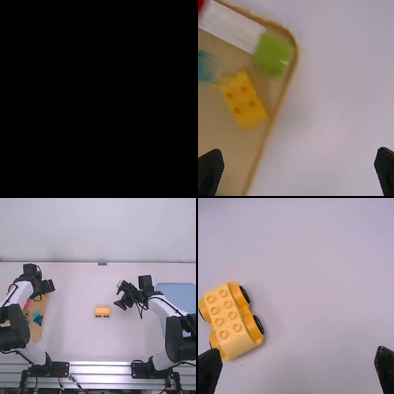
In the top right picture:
Ignore everything else; how wide is the green block at (272,54)?
Answer:
3.5 cm.
I want to know how far the white block at (228,25) is from the camera.
Answer:
16.5 cm.
